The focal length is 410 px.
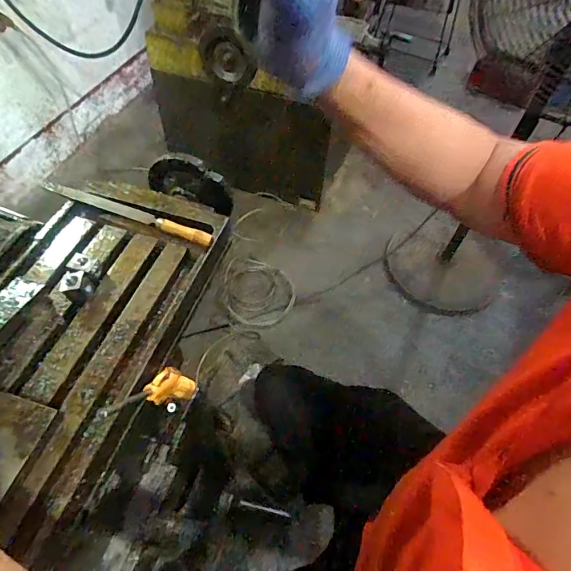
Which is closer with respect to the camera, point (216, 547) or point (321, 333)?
point (216, 547)

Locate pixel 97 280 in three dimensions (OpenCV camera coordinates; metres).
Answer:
(-0.244, -0.007, 0.536)

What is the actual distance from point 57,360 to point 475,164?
0.483m

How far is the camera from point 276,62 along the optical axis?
0.257m

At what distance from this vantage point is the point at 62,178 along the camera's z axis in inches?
72.18

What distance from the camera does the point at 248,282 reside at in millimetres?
1570

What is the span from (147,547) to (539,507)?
19.56 inches

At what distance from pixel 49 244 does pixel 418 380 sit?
1.273m

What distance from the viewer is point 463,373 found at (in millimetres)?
1482

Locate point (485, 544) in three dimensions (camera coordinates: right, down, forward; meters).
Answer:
(0.087, 0.113, 0.180)

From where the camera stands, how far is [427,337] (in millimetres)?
1555

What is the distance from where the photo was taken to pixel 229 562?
0.557m

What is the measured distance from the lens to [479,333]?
1.542 metres

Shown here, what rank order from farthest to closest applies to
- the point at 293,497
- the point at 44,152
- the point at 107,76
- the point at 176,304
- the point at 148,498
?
the point at 107,76 > the point at 44,152 > the point at 293,497 > the point at 148,498 > the point at 176,304

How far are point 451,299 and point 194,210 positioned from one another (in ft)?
4.228

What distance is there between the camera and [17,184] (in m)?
1.764

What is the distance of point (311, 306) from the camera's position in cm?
159.7

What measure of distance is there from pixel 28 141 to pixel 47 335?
1.653 meters

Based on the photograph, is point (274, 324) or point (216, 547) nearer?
point (216, 547)

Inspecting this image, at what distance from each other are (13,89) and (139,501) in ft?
5.754

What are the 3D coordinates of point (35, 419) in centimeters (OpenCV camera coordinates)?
(-25.1, 13.4, 41.5)

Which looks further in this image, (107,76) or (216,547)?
(107,76)

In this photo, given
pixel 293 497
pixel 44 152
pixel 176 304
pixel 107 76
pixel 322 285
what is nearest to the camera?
pixel 176 304
